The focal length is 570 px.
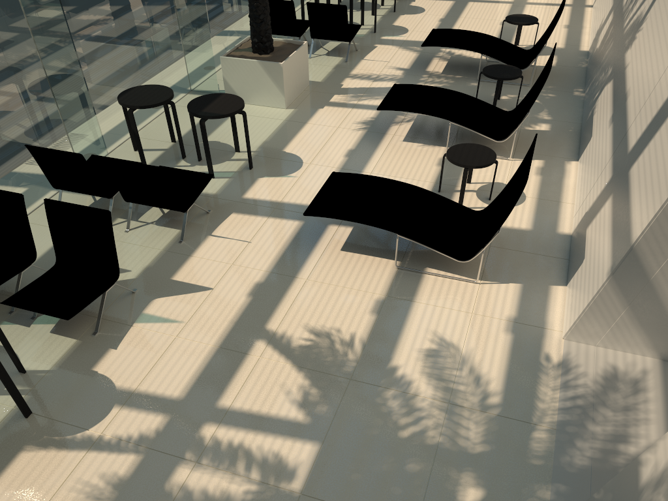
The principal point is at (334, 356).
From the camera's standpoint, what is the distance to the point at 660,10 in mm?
6156

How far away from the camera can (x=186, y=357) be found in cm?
491

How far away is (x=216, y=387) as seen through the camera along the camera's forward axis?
15.3ft

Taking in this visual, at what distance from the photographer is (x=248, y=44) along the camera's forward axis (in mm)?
8791

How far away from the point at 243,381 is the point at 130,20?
5.68 metres

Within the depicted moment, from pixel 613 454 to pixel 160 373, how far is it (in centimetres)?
361

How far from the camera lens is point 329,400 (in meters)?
4.56

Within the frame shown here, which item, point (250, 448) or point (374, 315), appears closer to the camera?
point (250, 448)

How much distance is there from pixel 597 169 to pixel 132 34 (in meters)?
6.11

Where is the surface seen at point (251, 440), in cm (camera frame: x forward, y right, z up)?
(429, -62, -64)

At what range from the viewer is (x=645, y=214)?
13.8 feet

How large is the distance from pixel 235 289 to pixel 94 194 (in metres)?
2.12

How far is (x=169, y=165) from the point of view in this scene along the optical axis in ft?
24.2

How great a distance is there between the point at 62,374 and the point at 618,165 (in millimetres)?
5400

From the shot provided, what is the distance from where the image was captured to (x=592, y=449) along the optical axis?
13.8 feet

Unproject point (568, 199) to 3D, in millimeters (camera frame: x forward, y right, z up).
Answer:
(6636, 2736, 1825)

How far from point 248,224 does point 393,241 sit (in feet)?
5.36

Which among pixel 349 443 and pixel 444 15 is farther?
pixel 444 15

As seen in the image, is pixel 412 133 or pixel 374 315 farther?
pixel 412 133

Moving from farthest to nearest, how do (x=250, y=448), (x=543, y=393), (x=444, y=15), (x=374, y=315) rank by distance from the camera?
(x=444, y=15), (x=374, y=315), (x=543, y=393), (x=250, y=448)

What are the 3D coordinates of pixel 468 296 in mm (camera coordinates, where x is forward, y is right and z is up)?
(5437, 1288, 572)

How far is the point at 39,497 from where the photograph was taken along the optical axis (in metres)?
3.98

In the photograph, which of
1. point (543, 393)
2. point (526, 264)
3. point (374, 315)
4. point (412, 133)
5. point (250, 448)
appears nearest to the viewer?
point (250, 448)
